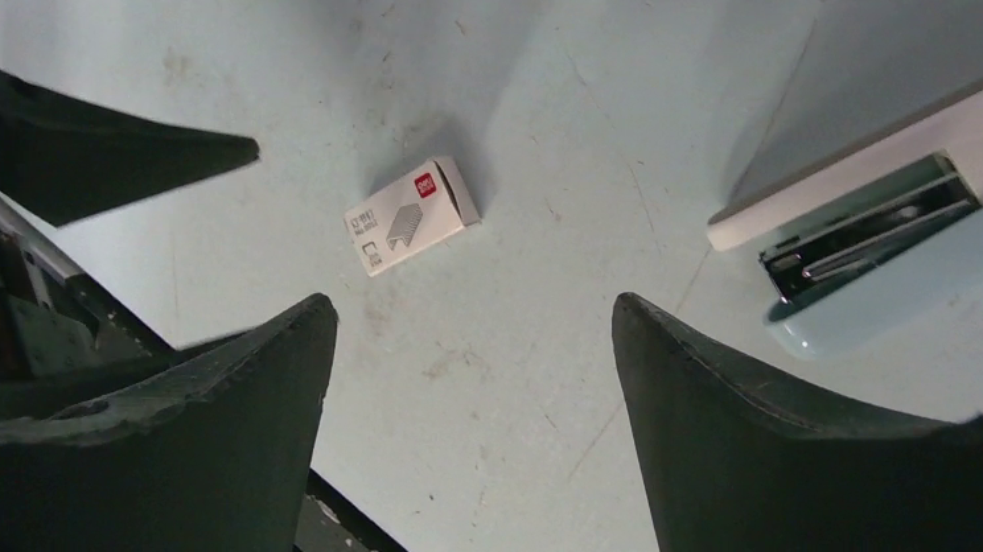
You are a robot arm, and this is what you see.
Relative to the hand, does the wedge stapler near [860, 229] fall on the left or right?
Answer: Right
